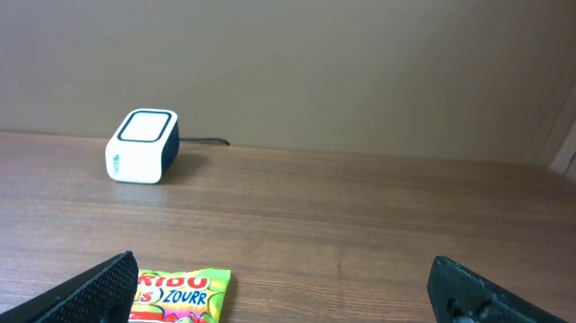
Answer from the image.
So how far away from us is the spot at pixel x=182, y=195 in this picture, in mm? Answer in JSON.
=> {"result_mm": 462}
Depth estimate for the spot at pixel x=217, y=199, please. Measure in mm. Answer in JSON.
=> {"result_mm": 457}
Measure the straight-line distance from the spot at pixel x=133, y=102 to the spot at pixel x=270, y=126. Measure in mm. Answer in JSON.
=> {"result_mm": 285}
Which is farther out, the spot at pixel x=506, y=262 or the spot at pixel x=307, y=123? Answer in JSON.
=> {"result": "spot at pixel x=307, y=123"}
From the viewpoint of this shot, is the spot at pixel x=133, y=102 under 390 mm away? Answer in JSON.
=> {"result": false}
